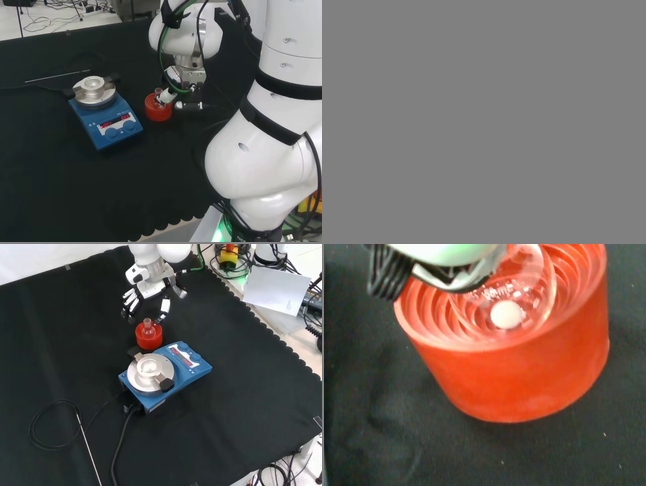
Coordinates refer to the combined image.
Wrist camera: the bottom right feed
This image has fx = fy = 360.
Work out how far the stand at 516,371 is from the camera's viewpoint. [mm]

141

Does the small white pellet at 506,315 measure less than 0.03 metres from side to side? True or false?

true

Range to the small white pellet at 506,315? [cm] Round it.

15

